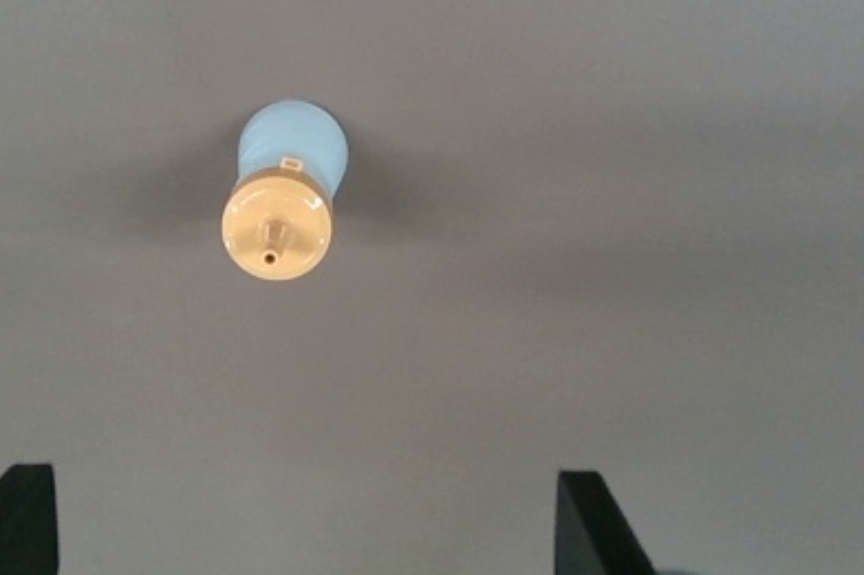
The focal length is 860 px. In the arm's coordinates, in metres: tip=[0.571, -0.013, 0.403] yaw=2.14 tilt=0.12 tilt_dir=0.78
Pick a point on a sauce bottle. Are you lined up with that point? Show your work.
Sauce bottle: at (281, 203)
Where the gripper would land: (328, 136)
Offset right in the image ≈ -0.022 m
Offset up in the image ≈ -0.011 m
Image right, in the arm's axes = (cos(yaw), sin(yaw)) = (cos(2.14), sin(2.14)) = (-0.539, 0.842)
Image up, in the arm's axes = (-sin(yaw), cos(yaw)) = (-0.842, -0.539)
Move = offset right * image right + offset up * image up = -0.022 * (-0.539, 0.842) + (-0.011) * (-0.842, -0.539) = (0.021, -0.013) m
Goal = tip + move = (0.571, -0.013) + (0.021, -0.013) = (0.592, -0.026) m
Distance to move = sqrt(0.021^2 + (-0.013)^2) = 0.025 m
Lined up (within 0.02 m)? 0.025 >= 0.02, so no
